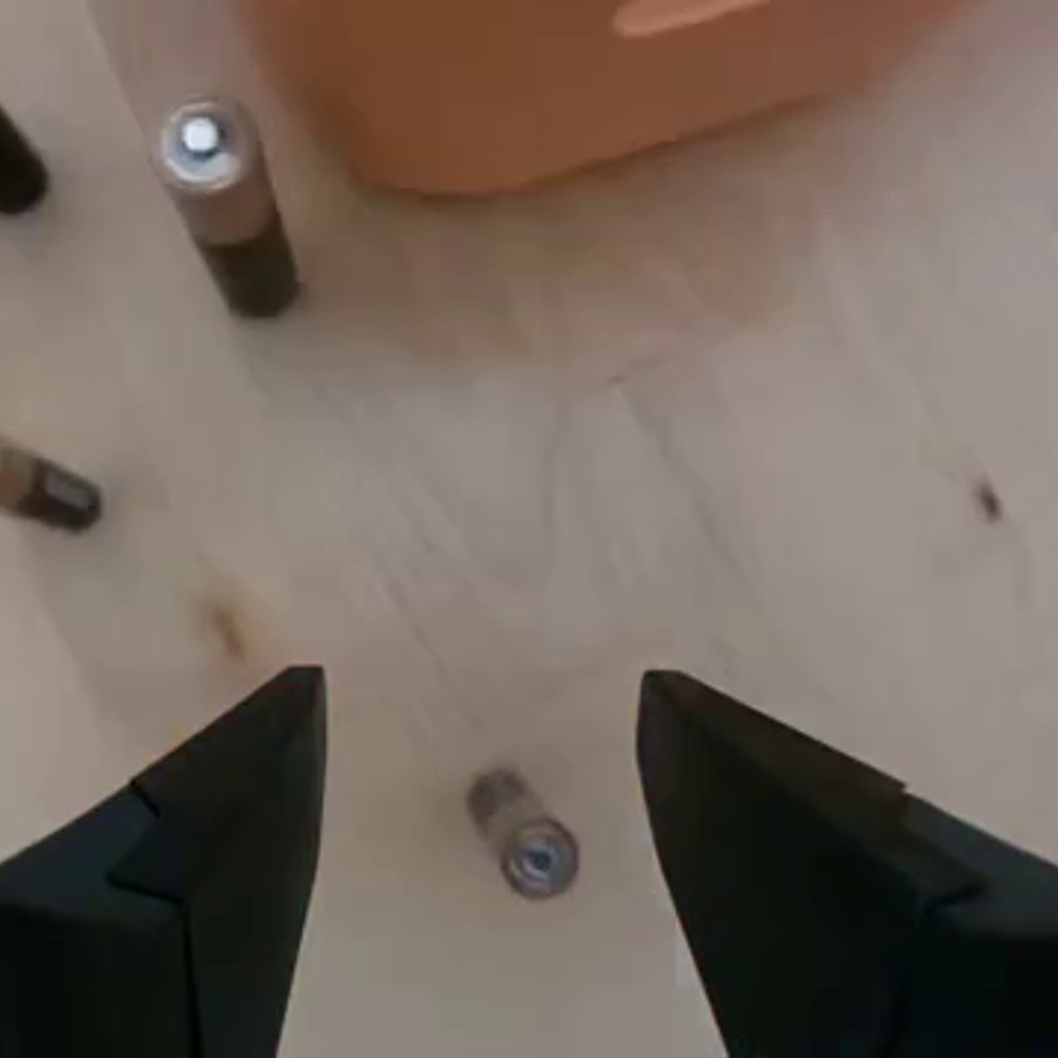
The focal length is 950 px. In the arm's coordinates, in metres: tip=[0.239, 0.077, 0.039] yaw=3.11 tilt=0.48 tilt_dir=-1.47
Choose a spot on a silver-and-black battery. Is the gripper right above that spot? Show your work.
Silver-and-black battery: at (527, 839)
Spot straight below the gripper: (483, 680)
Gap right in the image: about 0.007 m
Gap up in the image: about -0.026 m
Image right, in the arm's axes = (cos(yaw), sin(yaw)) = (cos(3.11), sin(3.11)) = (-1.000, 0.032)
Image up, in the arm's axes = (-sin(yaw), cos(yaw)) = (-0.032, -1.000)
Move = gap right * image right + gap up * image up = 0.007 * (-1.000, 0.032) + (-0.026) * (-0.032, -1.000) = (-0.006, 0.026) m
Goal = tip + move = (0.239, 0.077) + (-0.006, 0.026) = (0.233, 0.103) m
Length of the move = sqrt((-0.006)^2 + 0.026^2) = 0.027 m
Lined up (within 0.02 m)? 0.027 >= 0.02, so no
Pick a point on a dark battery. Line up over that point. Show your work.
Dark battery: at (207, 157)
Spot straight below the gripper: (483, 680)
Gap right in the image: about -0.035 m
Gap up in the image: about 0.065 m
Image right, in the arm's axes = (cos(yaw), sin(yaw)) = (cos(3.11), sin(3.11)) = (-1.000, 0.032)
Image up, in the arm's axes = (-sin(yaw), cos(yaw)) = (-0.032, -1.000)
Move = gap right * image right + gap up * image up = -0.035 * (-1.000, 0.032) + 0.065 * (-0.032, -1.000) = (0.033, -0.066) m
Goal = tip + move = (0.239, 0.077) + (0.033, -0.066) = (0.272, 0.011) m
Length of the move = sqrt(0.033^2 + (-0.066)^2) = 0.074 m
Lined up before moving (within 0.02 m)? 0.074 >= 0.02, so no
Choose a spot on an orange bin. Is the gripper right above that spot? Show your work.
Orange bin: at (474, 98)
Spot straight below the gripper: (483, 680)
Gap right in the image: about -0.001 m
Gap up in the image: about 0.078 m
Image right, in the arm's axes = (cos(yaw), sin(yaw)) = (cos(3.11), sin(3.11)) = (-1.000, 0.032)
Image up, in the arm's axes = (-sin(yaw), cos(yaw)) = (-0.032, -1.000)
Move = gap right * image right + gap up * image up = -0.001 * (-1.000, 0.032) + 0.078 * (-0.032, -1.000) = (-0.001, -0.078) m
Goal = tip + move = (0.239, 0.077) + (-0.001, -0.078) = (0.238, -0.001) m
Length of the move = sqrt((-0.001)^2 + (-0.078)^2) = 0.078 m
Lined up (within 0.02 m)? 0.078 >= 0.02, so no
